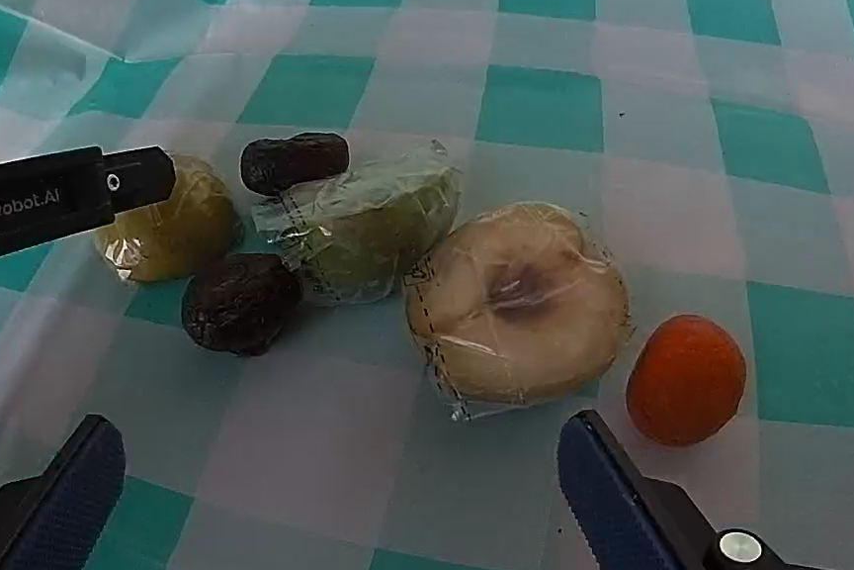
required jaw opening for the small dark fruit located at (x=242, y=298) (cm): 3.8
